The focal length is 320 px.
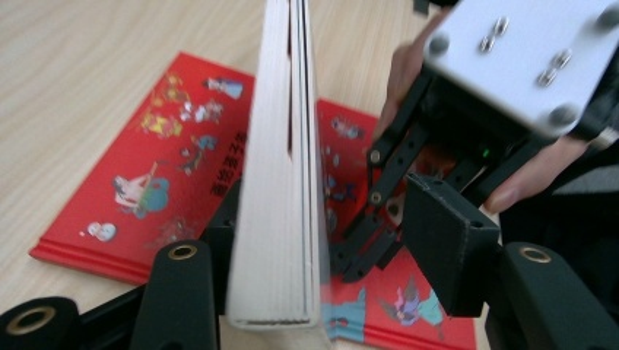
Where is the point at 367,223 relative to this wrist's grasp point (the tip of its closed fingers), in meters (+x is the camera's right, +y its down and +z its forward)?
(0.021, 0.018, 0.055)

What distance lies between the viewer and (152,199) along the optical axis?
0.184m

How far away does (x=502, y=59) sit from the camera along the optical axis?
115mm

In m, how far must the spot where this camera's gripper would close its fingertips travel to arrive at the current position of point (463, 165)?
0.079

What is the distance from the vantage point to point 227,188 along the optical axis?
19.9 centimetres

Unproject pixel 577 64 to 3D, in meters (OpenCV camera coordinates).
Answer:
(0.092, -0.038, 0.108)

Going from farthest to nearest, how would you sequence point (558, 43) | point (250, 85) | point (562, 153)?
point (250, 85) > point (562, 153) > point (558, 43)

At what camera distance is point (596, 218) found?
1.127 feet

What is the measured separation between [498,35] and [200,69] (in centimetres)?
20.8

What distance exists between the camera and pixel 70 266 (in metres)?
0.158

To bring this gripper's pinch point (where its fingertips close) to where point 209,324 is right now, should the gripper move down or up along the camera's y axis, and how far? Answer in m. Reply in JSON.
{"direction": "down", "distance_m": 0.019}

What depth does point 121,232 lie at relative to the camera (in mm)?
170

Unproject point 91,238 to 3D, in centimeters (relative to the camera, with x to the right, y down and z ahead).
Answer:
(-11.4, 3.3, 16.4)

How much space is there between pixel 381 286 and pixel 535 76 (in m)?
0.133

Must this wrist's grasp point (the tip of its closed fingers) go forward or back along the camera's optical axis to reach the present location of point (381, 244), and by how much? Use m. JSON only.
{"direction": "forward", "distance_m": 0.053}

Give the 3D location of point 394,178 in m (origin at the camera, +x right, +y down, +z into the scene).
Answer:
(0.045, 0.002, 0.168)

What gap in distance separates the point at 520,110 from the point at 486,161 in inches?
1.67

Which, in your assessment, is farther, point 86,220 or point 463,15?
point 86,220

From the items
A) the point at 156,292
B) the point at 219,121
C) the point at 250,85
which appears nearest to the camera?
the point at 156,292

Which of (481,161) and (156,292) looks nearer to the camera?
(156,292)

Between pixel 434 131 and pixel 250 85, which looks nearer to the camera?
pixel 434 131

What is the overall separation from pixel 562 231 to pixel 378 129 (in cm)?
30.4

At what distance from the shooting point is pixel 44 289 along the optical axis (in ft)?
0.513

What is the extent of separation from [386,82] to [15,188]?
29.6 cm

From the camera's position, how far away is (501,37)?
0.115 metres

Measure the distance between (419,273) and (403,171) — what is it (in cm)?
7.5

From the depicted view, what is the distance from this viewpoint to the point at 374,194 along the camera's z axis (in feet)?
0.558
